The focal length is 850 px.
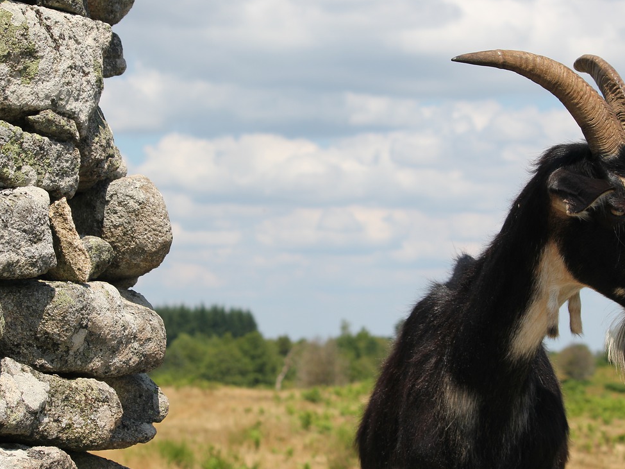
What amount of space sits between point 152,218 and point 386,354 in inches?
101

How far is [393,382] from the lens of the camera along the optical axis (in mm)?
5800

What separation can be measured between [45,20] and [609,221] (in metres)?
3.01

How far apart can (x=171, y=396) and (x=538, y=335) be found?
23.8 metres

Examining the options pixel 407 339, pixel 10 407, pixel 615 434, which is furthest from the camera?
pixel 615 434

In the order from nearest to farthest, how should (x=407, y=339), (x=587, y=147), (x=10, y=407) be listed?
(x=10, y=407)
(x=587, y=147)
(x=407, y=339)

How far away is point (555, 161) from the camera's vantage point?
4.74 meters

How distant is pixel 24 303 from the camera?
4057 mm

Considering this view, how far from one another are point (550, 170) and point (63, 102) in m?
2.62

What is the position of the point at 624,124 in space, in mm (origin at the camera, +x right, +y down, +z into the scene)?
(1775, -627, 4767)

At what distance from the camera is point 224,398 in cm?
2696

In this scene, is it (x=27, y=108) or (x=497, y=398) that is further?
(x=497, y=398)

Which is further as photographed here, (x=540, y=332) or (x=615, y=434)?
(x=615, y=434)

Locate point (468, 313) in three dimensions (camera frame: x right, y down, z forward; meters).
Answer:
(0.94, 0.47, 5.07)

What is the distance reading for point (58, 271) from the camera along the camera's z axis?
4328 millimetres

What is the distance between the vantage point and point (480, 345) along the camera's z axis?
492cm

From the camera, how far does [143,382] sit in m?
5.08

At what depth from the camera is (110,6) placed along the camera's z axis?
5195mm

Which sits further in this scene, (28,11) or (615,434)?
(615,434)

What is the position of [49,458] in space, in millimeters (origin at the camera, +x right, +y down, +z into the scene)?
(-1182, 1008, 3866)

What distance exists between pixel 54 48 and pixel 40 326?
1.35 m

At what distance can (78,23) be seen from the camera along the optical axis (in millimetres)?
4420

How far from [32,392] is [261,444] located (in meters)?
13.0
